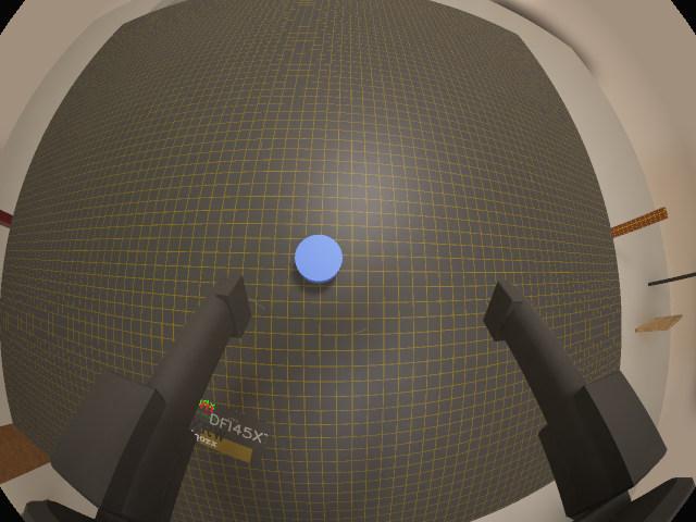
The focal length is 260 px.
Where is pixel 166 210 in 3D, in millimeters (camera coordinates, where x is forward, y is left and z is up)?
(227, 195, 54)

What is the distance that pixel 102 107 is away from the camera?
9.61 inches

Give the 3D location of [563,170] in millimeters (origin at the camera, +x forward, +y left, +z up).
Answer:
(312, -367, 154)

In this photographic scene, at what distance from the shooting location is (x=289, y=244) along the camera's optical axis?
23.5cm

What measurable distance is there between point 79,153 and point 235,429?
0.461 m

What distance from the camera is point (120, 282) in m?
0.205

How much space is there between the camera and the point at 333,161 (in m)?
0.258

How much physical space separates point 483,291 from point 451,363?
8.3 cm

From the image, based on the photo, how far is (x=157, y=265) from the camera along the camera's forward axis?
215 mm

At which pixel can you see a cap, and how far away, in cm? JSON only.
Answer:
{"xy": [319, 259], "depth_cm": 21.7}

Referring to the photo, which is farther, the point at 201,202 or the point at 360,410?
the point at 201,202

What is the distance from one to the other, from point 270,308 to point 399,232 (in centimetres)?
14.3

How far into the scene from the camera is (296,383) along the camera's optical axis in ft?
0.691

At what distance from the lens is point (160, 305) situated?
20.8 cm

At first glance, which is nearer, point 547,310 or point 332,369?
point 332,369

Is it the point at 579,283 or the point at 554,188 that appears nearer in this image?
the point at 579,283

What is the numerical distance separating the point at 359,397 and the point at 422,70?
0.443 meters

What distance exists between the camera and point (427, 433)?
212 mm

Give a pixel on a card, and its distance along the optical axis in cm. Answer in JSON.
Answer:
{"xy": [230, 432], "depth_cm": 19.1}
